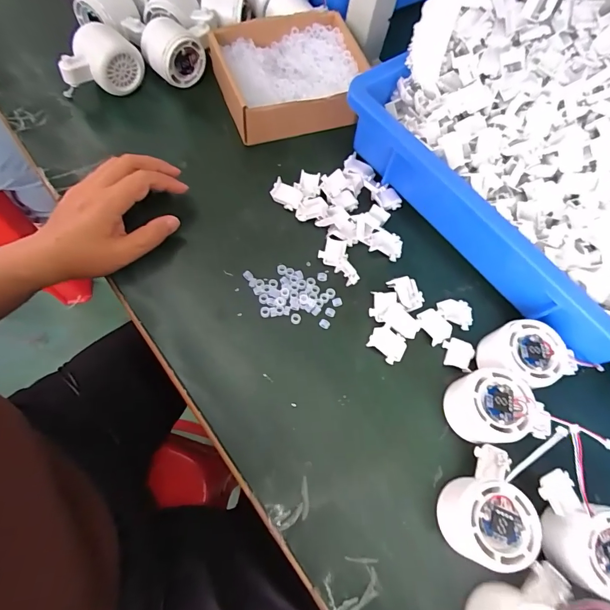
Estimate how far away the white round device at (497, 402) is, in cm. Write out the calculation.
Edge pixels: (444, 415), (549, 415)
Actual size ~ 9.0 cm
Apparent size = 549 - 444 = 105 px
Focal length ~ 380 px
Distance = focal length * actual size / apparent size = 380 * 9.0 / 105 = 32.6 cm
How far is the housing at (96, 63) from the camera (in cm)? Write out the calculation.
Edge pixels: (58, 63), (145, 63)
Actual size ~ 10.0 cm
Apparent size = 145 - 58 = 87 px
Distance = focal length * actual size / apparent size = 380 * 10.0 / 87 = 43.7 cm
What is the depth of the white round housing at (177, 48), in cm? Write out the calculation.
Edge pixels: (145, 26), (201, 78)
Actual size ~ 9.1 cm
Apparent size = sqrt((201 - 145)**2 + (78 - 26)**2) = 76 px
Distance = focal length * actual size / apparent size = 380 * 9.1 / 76 = 45.5 cm
